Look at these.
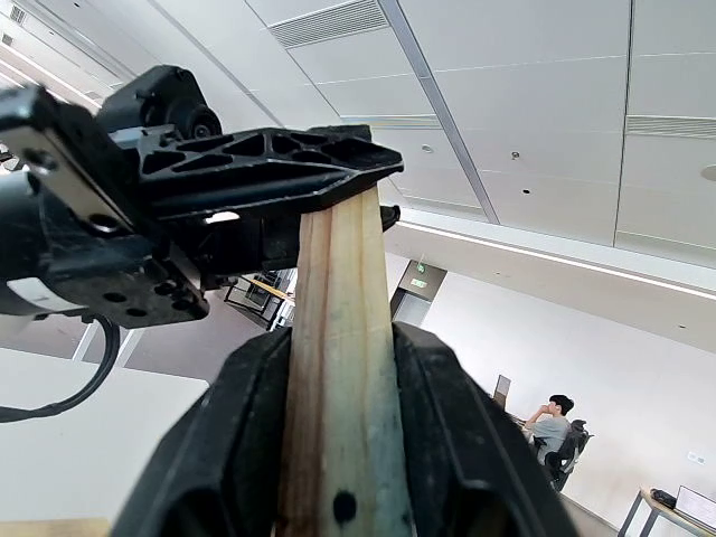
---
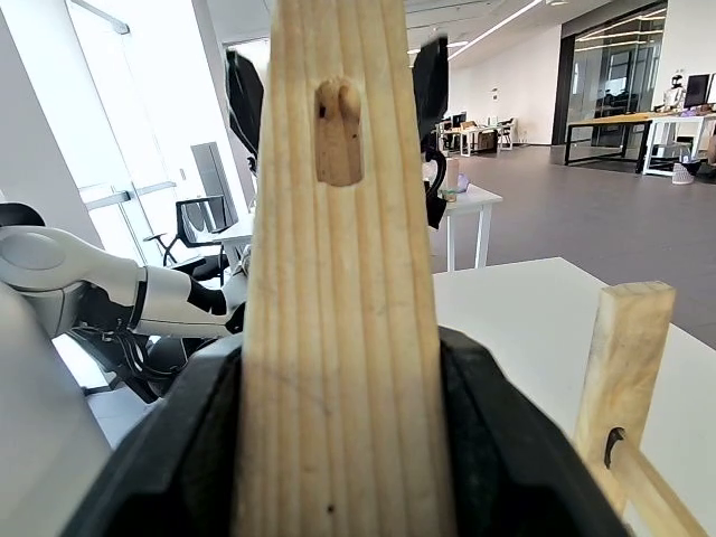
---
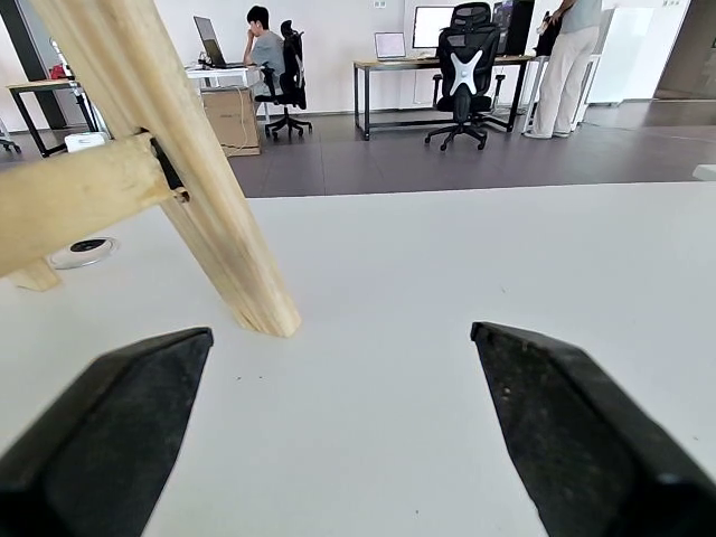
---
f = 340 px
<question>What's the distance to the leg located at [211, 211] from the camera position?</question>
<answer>About 17.4 cm from the camera.</answer>
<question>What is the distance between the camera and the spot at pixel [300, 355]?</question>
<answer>22.1 cm, roughly.</answer>
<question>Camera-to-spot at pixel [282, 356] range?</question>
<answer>It's 22.0 cm away.</answer>
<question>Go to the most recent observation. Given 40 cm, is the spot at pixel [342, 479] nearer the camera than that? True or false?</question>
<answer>true</answer>
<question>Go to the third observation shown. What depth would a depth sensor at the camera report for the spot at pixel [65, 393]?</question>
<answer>Close to 6.1 cm.</answer>
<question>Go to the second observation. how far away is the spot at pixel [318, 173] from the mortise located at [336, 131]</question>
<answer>~1.6 cm</answer>
